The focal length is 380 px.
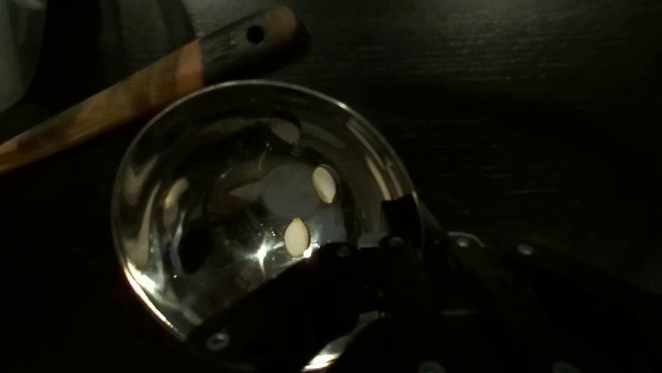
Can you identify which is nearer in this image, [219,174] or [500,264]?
[500,264]

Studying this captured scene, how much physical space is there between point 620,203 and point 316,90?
0.165 metres

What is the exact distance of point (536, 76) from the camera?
18.3 centimetres

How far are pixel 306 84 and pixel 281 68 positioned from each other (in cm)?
1.5

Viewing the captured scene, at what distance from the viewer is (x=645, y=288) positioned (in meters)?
0.203

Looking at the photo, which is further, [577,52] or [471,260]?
[577,52]

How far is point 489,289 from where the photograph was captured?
9.5cm

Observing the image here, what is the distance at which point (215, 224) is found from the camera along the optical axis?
0.186 metres

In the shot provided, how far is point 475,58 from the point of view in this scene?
0.183m

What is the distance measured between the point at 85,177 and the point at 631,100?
0.286 meters

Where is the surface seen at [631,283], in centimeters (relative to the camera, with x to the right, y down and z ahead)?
(15.9, 5.1, 20.3)

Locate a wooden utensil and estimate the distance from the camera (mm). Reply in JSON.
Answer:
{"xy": [119, 104], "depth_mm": 189}

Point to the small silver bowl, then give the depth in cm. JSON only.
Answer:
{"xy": [207, 156], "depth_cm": 17.7}

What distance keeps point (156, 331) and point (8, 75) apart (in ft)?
0.522

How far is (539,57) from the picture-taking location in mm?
181

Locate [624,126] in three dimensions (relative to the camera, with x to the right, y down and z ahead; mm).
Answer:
(142, -30, 185)

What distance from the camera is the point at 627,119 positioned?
18.4cm

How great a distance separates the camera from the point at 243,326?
0.089 metres
